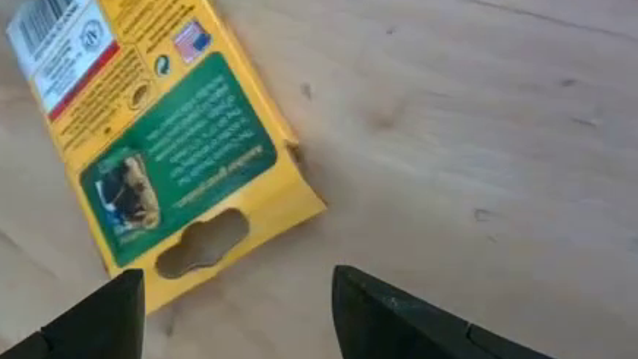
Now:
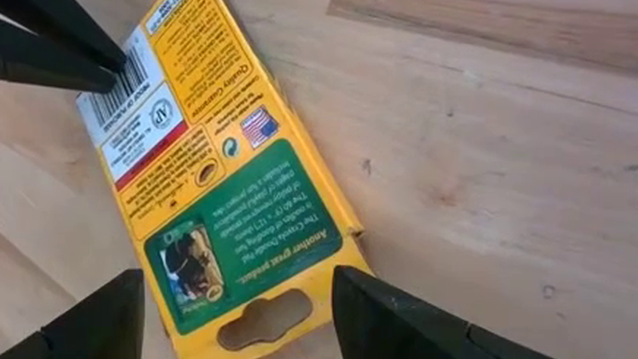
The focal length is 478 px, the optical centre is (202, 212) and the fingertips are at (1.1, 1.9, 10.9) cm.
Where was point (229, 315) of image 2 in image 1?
[166, 242]
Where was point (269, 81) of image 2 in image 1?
out of view
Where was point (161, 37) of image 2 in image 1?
out of view
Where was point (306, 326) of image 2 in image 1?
[244, 247]
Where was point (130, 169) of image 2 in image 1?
[63, 98]
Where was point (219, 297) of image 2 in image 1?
[156, 224]
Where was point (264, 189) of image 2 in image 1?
[198, 107]
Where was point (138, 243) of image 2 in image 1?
[73, 176]
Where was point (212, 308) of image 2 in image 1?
[150, 236]
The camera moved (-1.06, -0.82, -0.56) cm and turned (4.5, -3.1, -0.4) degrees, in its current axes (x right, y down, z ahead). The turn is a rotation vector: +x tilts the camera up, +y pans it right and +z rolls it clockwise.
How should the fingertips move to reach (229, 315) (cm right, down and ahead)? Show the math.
Same point in image 1: (166, 242)
Lens distortion: small
Without the rotation = (166, 242) rotated by (-4.5, 3.1, 0.4) degrees = (191, 280)
Parallax in x = 191 − 229 = -38 px
Pixels from centre = 191 − 202 = -11 px
Depth = (focal length × move right − pixels from centre × move ahead) / parallax = (478 × (-1.06) − (-11) × (-0.56)) / (-38) = (-506.68 − 6.16) / (-38) = -512.84 / (-38) = 13.5 cm
Right of the camera = (x − centre x) × depth / focal length = (229 − 202) × 13.5 / 478 = 0.8 cm
Down from the camera = (y − centre y) × depth / focal length = (315 − 212) × 13.5 / 478 = 2.9 cm
Offset = (right, down, depth) − fingertips = (0.8, 2.9, 13.5) − (1.1, 1.9, 10.9) = (-0.3, 1.0, 2.6) cm
If I closed now, would that point be between the fingertips? no
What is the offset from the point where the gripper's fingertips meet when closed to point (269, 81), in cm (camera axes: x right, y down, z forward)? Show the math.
Same point in image 1: out of view, so can't triangulate
Depth ≈ 13.0 cm
Right of the camera = (x − centre x) × depth / focal length = (269 − 202) × 13.0 / 478 = 1.8 cm
Down from the camera = (y − centre y) × depth / focal length = (81 − 212) × 13.0 / 478 = -3.6 cm
Offset = (right, down, depth) − fingertips = (1.8, -3.6, 13.0) − (1.1, 1.9, 10.9) = (0.7, -5.5, 2.1) cm
If I closed now, would that point be between the fingertips? no
